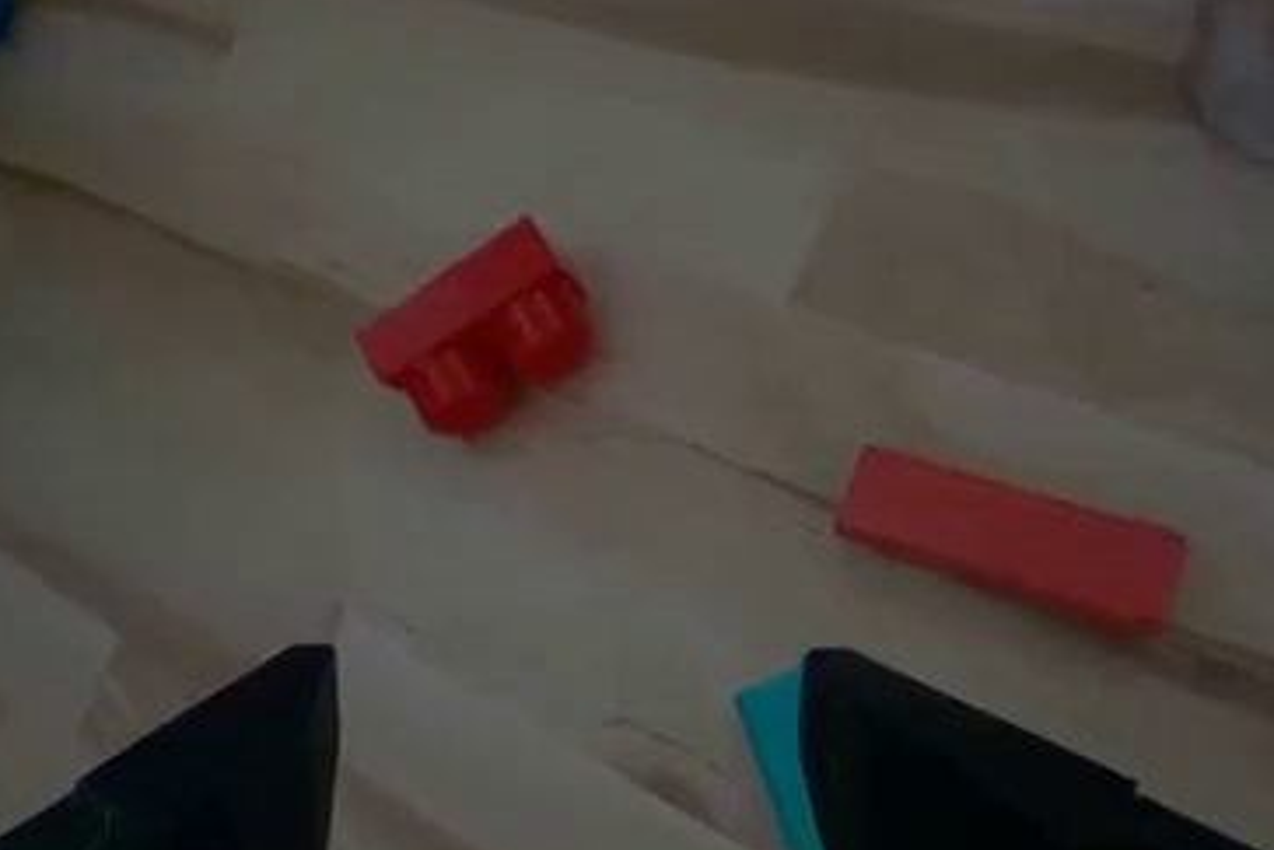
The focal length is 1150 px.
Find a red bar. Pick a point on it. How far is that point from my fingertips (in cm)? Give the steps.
Where the fingertips would meet: at (582, 688), depth: about 10.9 cm
Red bar: at (1020, 536), depth: about 27.3 cm
Forward = object depth - fingertip depth = 27.3 - 10.9 = 16.4 cm
Right of the fingertips: about 12.1 cm
Down from the fingertips: about -0.8 cm
Distance = sqrt(forward^2 + right^2 + down^2) = sqrt(16.4^2 + 12.1^2 + (-0.8)^2) = 20.4 cm
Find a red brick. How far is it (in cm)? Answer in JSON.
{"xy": [481, 323], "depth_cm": 33.1}
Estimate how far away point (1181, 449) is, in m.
0.274
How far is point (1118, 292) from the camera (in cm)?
28.7
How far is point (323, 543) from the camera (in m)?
0.373
